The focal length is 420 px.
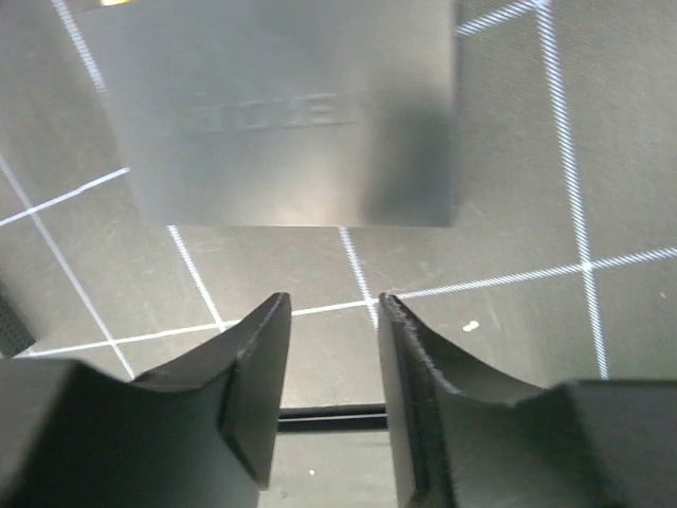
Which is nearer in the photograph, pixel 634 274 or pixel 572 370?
pixel 634 274

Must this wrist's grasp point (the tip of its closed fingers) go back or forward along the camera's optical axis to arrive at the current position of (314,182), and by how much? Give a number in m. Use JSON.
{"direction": "forward", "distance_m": 0.026}

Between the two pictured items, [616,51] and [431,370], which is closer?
[431,370]

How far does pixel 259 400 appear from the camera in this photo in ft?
0.328

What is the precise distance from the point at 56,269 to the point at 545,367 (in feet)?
1.061

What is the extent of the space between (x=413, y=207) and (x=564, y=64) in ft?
0.250

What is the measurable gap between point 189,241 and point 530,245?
0.604ft

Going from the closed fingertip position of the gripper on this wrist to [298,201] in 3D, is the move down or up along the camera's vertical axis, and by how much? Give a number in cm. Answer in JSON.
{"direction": "up", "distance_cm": 4.1}

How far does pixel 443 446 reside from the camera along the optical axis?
0.217 ft

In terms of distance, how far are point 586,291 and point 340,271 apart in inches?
4.59

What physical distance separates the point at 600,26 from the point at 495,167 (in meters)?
0.059

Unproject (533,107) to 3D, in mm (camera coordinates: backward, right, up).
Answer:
(-161, 76, 57)

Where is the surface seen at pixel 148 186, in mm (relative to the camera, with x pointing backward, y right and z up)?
(-205, -95, 33)

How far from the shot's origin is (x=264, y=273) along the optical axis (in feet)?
0.779

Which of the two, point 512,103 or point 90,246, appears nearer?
point 512,103

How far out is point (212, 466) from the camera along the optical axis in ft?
0.216

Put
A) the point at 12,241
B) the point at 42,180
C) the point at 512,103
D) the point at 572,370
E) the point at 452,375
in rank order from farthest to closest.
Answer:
the point at 12,241, the point at 42,180, the point at 572,370, the point at 512,103, the point at 452,375

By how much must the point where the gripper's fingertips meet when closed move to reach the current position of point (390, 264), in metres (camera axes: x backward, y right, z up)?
(-0.060, 0.028, 0.013)

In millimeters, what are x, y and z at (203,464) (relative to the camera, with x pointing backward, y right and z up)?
(-64, -21, -33)

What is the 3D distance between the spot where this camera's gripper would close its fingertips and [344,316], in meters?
0.085

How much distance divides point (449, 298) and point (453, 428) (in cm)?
15.1

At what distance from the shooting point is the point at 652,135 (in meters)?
0.153

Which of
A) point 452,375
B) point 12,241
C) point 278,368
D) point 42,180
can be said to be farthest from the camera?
point 12,241

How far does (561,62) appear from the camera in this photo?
0.152m

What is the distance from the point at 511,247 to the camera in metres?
0.186

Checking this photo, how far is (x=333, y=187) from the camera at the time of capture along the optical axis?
6.86 inches

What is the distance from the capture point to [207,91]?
0.173 m
